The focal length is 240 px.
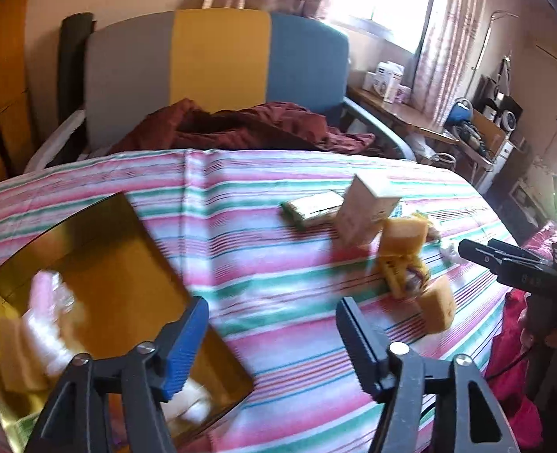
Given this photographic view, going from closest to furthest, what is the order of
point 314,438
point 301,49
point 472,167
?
point 314,438 < point 301,49 < point 472,167

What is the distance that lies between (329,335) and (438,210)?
1.400 feet

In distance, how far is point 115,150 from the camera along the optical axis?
18.33 inches

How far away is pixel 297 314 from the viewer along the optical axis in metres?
0.25

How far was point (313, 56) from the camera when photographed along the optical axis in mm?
815

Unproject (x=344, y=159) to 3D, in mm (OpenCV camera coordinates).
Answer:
(153, -155, 524)

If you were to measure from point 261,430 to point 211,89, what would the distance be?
3.185 ft

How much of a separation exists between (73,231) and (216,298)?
21.3 centimetres

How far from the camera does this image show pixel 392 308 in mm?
270

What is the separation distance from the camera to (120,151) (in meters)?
0.46

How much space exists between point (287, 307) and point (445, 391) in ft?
0.67

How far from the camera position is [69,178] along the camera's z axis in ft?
1.11

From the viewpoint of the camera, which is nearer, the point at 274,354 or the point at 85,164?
the point at 274,354

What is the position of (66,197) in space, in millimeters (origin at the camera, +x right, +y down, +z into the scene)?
(-380, -58, 305)

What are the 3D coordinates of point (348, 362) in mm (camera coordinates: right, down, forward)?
(74, 140, 213)

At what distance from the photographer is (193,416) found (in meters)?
0.12

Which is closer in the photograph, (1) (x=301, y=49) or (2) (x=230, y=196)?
(2) (x=230, y=196)

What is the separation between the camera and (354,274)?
0.30 meters

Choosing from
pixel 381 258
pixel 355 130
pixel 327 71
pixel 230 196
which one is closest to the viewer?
pixel 381 258

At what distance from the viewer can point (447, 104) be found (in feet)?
3.96

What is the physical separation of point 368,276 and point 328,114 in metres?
0.90

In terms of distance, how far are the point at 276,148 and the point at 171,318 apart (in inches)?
17.67

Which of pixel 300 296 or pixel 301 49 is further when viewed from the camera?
pixel 301 49
